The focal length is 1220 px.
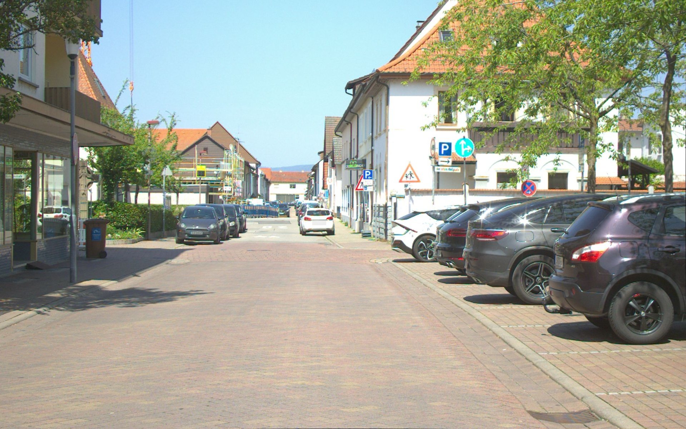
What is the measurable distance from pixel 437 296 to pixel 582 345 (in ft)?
24.3

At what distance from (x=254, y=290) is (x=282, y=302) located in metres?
2.69

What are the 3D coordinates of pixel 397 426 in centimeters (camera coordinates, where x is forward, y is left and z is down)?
(850, -39, 149)

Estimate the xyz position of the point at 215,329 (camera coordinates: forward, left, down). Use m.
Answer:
(14.55, 1.49, 1.40)

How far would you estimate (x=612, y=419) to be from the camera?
9.17 meters

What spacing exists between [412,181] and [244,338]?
30724 mm

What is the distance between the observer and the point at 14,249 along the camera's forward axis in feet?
82.7

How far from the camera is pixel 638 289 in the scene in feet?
42.8

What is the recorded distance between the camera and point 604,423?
29.9 feet

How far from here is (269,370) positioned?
1100 cm

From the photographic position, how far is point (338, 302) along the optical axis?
60.7 ft

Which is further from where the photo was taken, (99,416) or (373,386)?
(373,386)

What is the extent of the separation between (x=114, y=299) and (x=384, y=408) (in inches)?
431

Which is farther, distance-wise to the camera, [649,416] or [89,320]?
[89,320]

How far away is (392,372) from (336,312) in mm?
5558

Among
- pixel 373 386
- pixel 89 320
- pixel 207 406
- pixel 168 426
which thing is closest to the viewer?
pixel 168 426

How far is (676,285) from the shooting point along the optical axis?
13202 mm

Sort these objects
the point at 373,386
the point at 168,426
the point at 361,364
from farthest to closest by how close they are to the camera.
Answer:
the point at 361,364 > the point at 373,386 > the point at 168,426

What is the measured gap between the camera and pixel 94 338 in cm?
1394

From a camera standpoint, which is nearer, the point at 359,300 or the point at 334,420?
the point at 334,420

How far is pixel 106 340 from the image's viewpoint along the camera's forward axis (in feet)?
45.1

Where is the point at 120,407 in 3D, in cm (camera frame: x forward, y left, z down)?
(910, 164, 146)

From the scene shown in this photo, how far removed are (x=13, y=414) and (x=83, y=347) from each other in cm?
438
